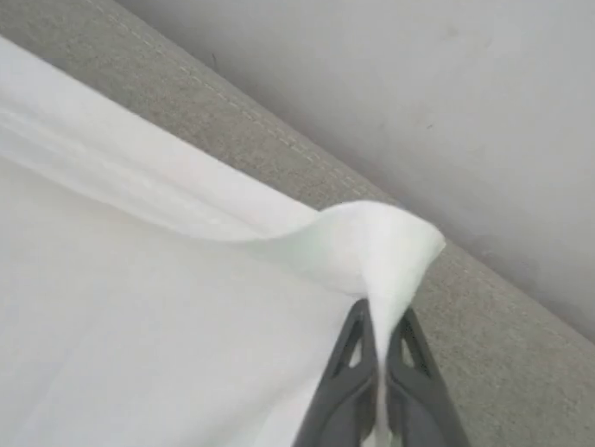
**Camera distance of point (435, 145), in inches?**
9.4 in

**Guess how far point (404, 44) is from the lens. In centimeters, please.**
19.8 cm

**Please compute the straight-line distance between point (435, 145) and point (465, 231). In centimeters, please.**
7.8 cm

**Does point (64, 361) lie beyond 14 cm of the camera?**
yes

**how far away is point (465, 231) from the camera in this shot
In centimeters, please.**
28.5 cm

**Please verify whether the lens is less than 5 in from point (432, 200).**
no

